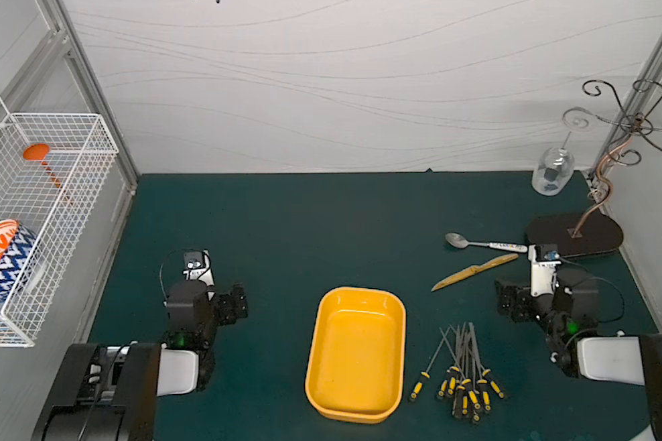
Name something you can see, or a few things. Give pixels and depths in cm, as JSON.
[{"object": "spoon with white cartoon handle", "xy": [451, 238], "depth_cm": 109.5}]
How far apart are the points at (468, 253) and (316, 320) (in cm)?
39.1
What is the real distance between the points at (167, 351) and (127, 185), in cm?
74.0
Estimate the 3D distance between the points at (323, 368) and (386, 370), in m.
0.12
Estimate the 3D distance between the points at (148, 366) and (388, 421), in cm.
48.4
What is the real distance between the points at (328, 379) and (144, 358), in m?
0.47
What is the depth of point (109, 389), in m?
0.52
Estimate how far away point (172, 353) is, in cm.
63.4
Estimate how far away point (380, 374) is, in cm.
90.9
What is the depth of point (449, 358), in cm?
91.8
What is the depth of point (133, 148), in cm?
120.0
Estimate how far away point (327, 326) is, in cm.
96.2
